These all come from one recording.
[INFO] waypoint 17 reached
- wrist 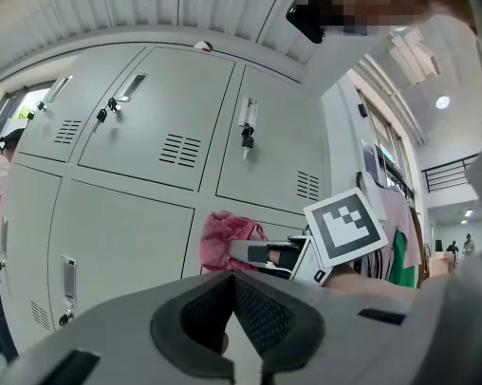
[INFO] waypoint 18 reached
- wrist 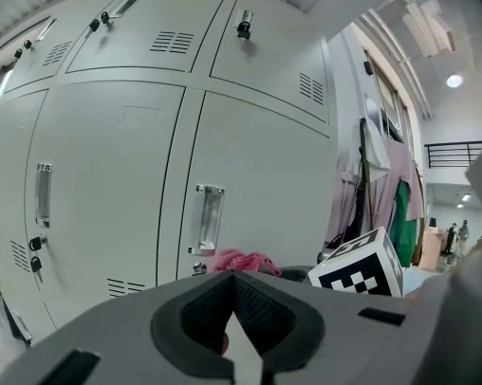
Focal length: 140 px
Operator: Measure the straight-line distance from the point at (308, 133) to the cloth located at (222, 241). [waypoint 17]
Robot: 0.363 meters.
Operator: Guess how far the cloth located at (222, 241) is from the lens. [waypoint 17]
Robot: 0.210 meters.
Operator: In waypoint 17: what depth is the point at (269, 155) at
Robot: 0.311 meters.
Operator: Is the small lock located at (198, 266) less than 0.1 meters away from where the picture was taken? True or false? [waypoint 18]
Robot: False.
